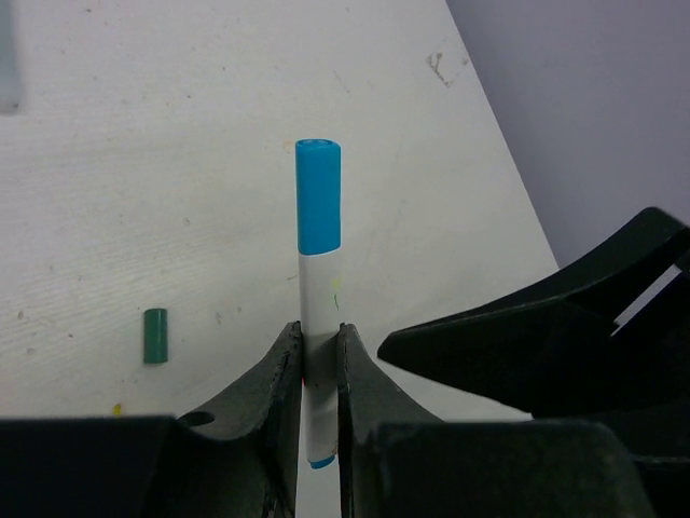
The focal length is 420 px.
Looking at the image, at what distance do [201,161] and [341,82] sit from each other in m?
0.174

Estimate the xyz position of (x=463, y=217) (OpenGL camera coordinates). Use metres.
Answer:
(0.122, 0.049, -0.459)

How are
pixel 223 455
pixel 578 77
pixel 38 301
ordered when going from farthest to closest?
pixel 578 77
pixel 38 301
pixel 223 455

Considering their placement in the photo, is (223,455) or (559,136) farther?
(559,136)

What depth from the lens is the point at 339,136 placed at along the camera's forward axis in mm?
374

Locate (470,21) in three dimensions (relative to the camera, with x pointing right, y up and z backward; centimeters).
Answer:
(17.0, 34.5, -59.5)

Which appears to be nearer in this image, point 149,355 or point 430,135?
point 149,355

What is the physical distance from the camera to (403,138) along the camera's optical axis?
430 mm

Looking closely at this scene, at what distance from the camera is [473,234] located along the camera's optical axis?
1.522ft

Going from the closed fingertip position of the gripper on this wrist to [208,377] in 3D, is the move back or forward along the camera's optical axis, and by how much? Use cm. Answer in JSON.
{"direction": "forward", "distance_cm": 10.5}

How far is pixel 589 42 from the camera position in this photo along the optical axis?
20.03 inches

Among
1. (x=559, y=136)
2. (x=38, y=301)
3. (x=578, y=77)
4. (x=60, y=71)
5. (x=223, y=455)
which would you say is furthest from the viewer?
(x=559, y=136)

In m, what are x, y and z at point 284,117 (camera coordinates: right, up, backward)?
(-0.055, 0.118, -0.341)

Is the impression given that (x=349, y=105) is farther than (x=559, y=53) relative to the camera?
No

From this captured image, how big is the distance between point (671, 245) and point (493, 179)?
15.38 inches

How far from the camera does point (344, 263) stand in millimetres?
340

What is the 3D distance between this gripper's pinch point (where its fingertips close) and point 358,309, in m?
0.190

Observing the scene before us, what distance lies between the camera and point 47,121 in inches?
9.25

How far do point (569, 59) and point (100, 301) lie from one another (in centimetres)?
58.3

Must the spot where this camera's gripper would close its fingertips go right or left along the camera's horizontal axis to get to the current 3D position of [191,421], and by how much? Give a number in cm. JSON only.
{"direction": "left", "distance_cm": 2.0}

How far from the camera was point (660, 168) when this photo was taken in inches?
19.71

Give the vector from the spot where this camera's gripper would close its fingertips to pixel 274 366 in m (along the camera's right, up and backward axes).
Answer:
(-0.011, -0.001, 0.045)

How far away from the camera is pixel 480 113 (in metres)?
0.543

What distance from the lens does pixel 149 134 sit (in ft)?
0.881

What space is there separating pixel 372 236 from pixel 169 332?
185mm

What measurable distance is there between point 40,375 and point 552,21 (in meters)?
0.635

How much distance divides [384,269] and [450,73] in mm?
302
